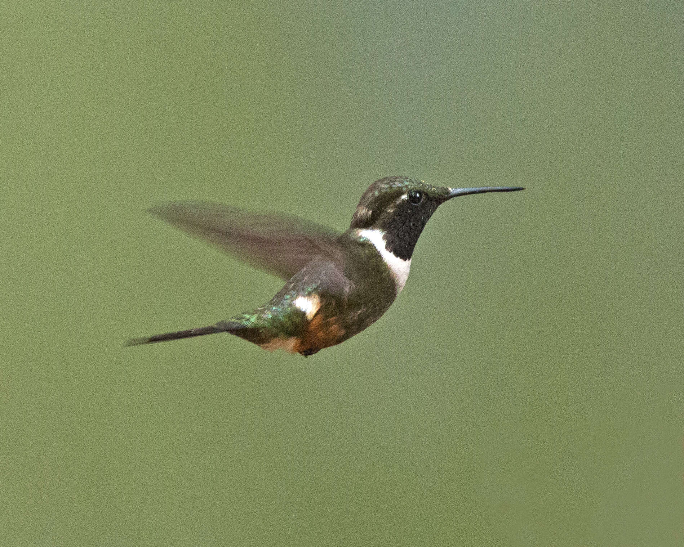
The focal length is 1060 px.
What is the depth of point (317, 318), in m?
0.18
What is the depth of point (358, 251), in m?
0.18
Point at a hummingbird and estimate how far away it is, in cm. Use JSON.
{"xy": [317, 264], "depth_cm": 18.7}
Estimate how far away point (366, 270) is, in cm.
18.4
